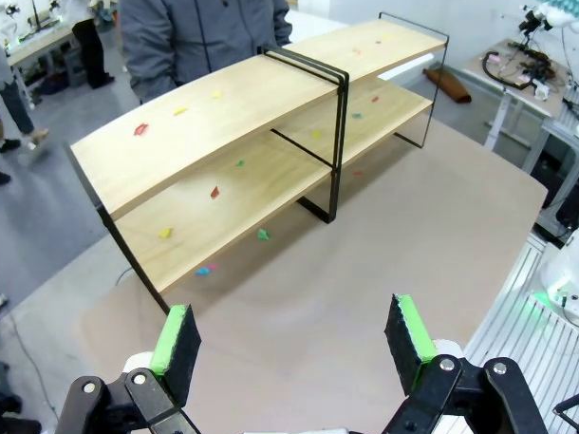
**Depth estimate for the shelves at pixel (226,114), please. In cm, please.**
Approx. 47.6 cm.

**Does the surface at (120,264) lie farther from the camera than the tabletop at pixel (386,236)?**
Yes.

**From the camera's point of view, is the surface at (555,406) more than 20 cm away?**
Yes.

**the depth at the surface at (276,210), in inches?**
Approx. 23.5 in.

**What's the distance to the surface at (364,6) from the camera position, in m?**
Approx. 2.350 m.

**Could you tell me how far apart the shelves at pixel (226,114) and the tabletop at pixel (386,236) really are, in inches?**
Approx. 18.0 in.

